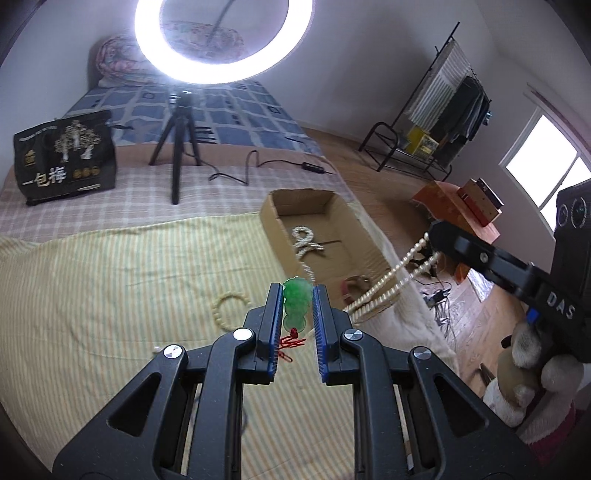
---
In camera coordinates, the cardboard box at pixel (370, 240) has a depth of 426 millimetres.
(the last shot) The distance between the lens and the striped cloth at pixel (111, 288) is 228 millimetres.
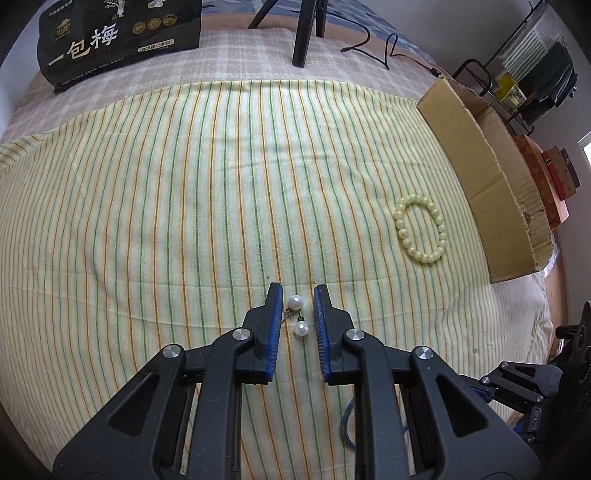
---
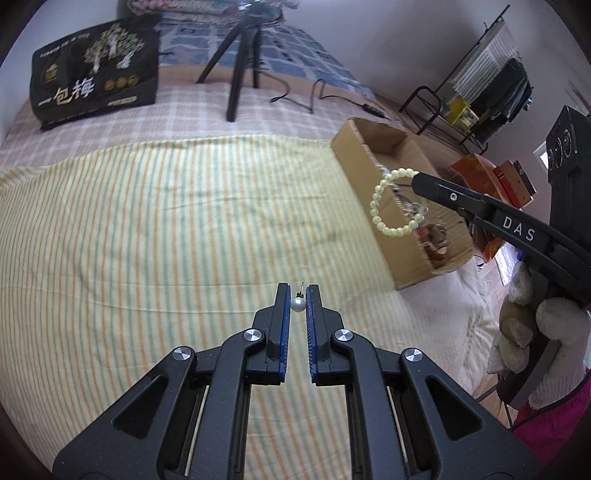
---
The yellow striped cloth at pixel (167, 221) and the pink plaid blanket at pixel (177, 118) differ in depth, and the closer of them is the yellow striped cloth.
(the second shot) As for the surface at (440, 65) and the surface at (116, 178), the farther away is the surface at (440, 65).
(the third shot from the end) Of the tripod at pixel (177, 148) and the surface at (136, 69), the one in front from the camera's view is the tripod at pixel (177, 148).
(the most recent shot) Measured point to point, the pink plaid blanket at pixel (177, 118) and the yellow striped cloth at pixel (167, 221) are 175 millimetres apart.
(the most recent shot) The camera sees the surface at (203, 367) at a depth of 60 millimetres.
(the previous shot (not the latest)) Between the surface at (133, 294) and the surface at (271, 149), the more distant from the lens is the surface at (271, 149).
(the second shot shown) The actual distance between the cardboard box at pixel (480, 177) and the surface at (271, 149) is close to 216 millimetres.
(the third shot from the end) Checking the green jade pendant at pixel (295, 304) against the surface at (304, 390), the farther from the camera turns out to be the surface at (304, 390).
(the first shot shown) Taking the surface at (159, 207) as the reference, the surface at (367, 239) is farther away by 79 millimetres.
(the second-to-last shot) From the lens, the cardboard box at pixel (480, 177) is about 179 millimetres away.
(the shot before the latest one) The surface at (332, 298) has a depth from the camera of 134 millimetres.
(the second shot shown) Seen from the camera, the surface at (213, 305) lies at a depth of 116 millimetres.
